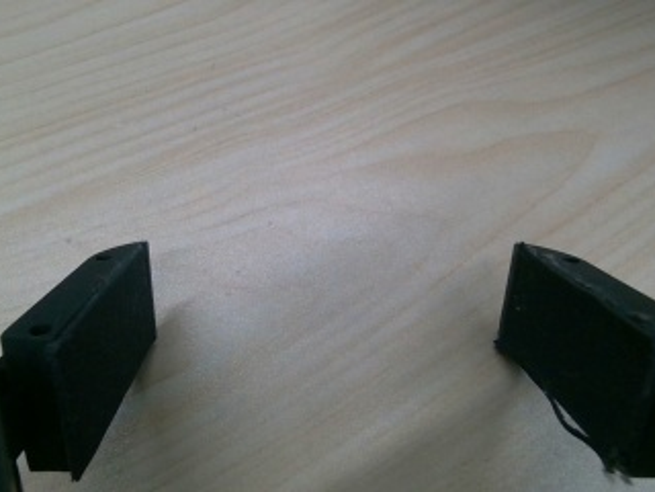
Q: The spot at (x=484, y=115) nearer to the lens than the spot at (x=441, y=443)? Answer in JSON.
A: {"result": false}
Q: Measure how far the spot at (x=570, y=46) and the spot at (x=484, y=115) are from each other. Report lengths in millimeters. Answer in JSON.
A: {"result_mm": 48}
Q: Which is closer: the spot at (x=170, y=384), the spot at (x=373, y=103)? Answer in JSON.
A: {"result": "spot at (x=170, y=384)"}
